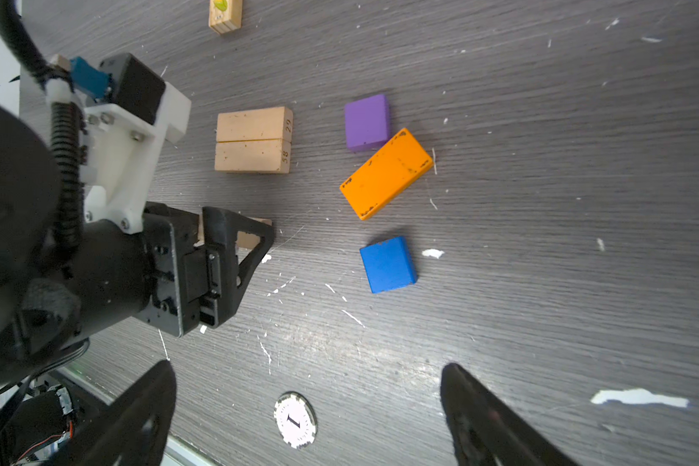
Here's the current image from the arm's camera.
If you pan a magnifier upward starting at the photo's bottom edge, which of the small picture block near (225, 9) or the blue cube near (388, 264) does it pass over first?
the blue cube

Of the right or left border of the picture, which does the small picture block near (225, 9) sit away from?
right

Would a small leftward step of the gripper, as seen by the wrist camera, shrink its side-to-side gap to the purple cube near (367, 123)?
no

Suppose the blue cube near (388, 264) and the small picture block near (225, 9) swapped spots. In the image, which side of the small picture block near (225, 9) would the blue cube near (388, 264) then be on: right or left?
left

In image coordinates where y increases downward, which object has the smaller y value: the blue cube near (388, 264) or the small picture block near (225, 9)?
the small picture block

